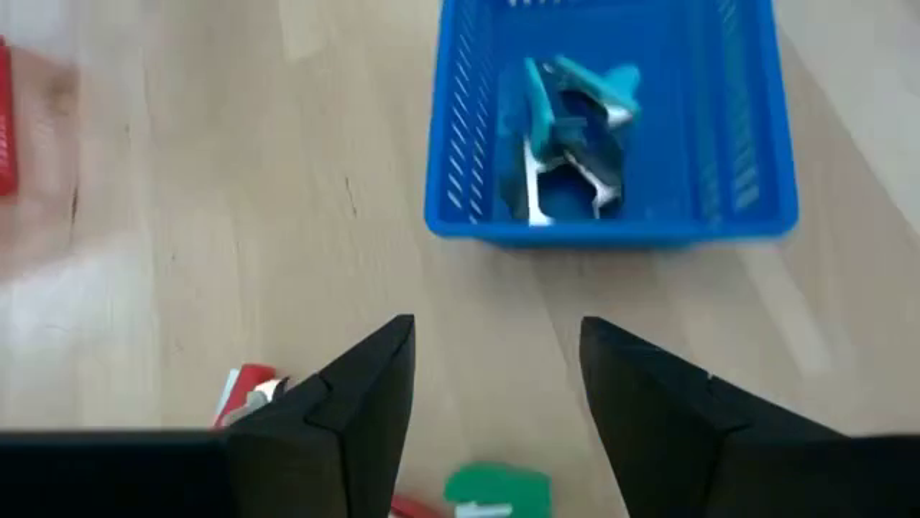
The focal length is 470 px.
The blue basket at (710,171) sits 12.9 cm from the gripper's fingertips.
